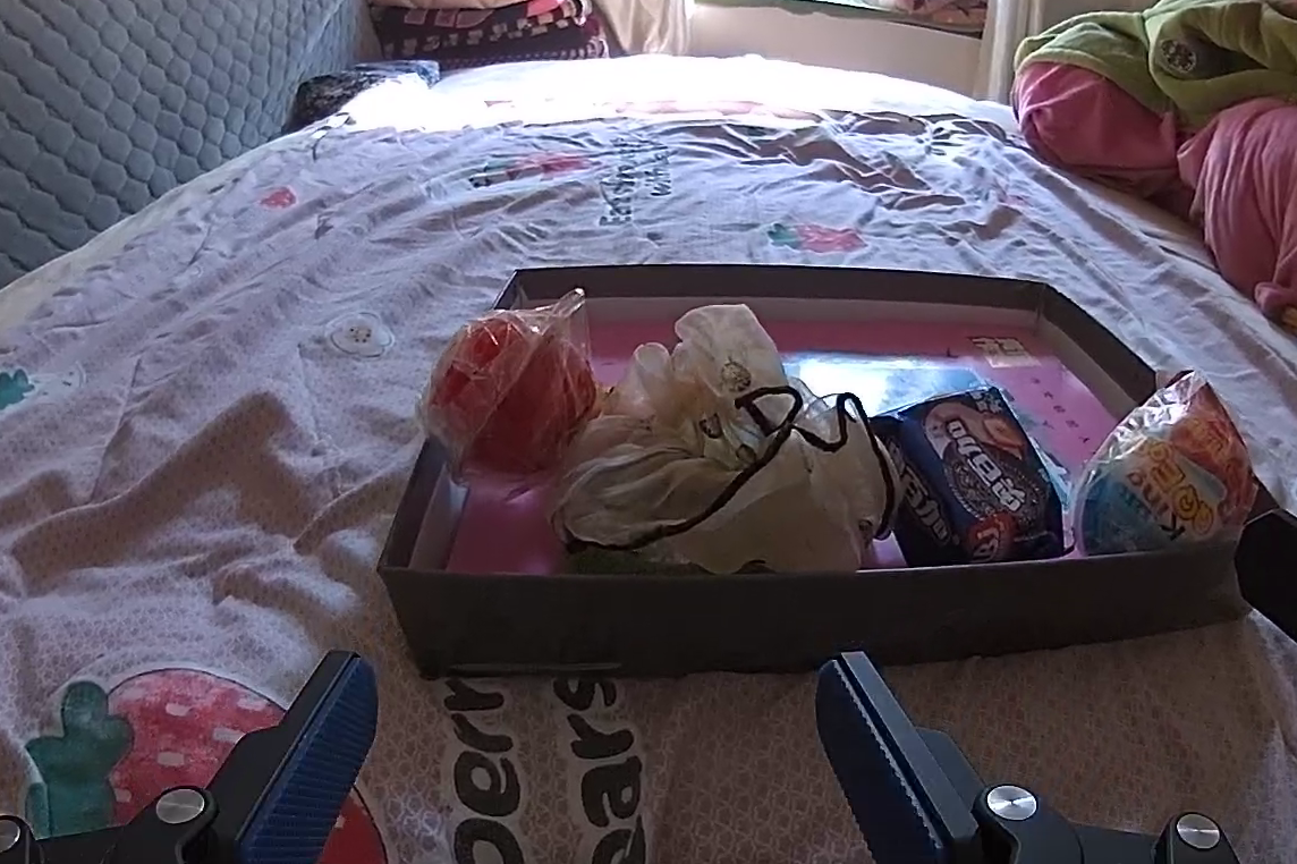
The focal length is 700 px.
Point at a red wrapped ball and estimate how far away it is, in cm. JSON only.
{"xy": [519, 396], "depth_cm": 18.1}
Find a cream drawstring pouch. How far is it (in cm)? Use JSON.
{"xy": [729, 469], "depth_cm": 16.6}
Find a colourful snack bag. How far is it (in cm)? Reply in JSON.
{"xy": [1166, 469], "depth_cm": 15.9}
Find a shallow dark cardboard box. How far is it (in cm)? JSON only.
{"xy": [729, 617], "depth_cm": 16.9}
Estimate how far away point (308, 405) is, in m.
0.29
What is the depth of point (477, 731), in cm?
16.8
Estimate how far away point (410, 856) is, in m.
0.14
